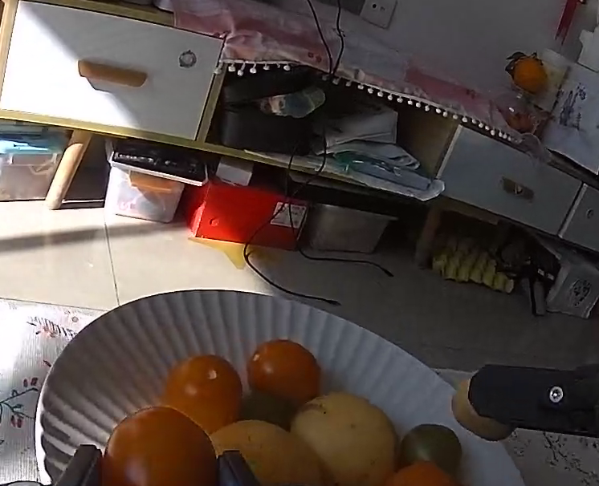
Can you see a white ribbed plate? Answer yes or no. yes
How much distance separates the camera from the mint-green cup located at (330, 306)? not in this picture
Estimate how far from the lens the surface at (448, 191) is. 1.280 meters
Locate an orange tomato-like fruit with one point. (159, 475)
